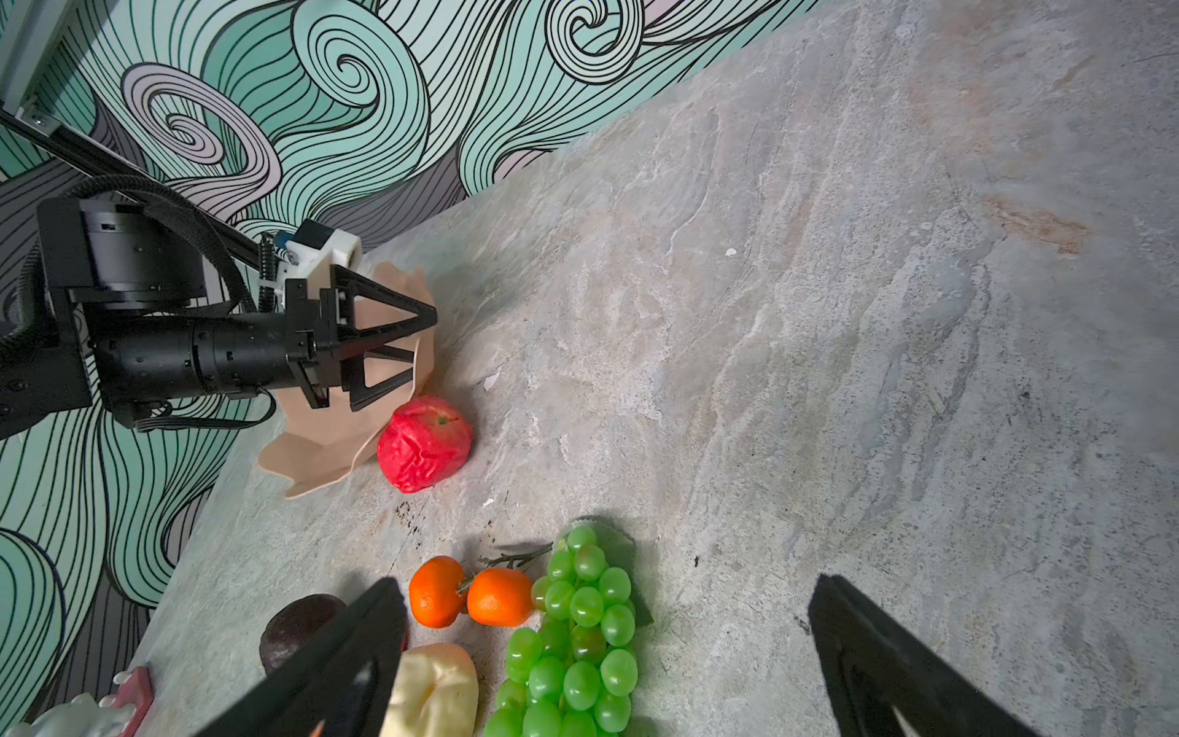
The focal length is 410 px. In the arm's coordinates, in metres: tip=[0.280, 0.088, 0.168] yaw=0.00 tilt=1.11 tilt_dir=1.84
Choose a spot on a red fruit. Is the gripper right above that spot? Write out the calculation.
Red fruit: pixel (424, 446)
Going straight down, the gripper lands at: (751, 624)
Offset right in the picture ≈ -0.221 m
Offset up in the picture ≈ 0.117 m
Picture right, in the arm's axes = (cos(yaw), sin(yaw)) = (cos(0.00), sin(0.00)) = (1.000, 0.000)
Picture up, in the arm's axes = (-sin(yaw), cos(yaw)) = (0.000, 1.000)
Move = offset right · picture right + offset up · picture up = -0.221 · (1.000, 0.000) + 0.117 · (0.000, 1.000) = (-0.221, 0.117) m
New position = tip + move = (0.280, 0.088) + (-0.221, 0.117) = (0.059, 0.205) m
Length of the move = √((-0.221)² + 0.117²) = 0.250 m
Lined up (within 0.02 m)? 0.250 ≥ 0.02, so no
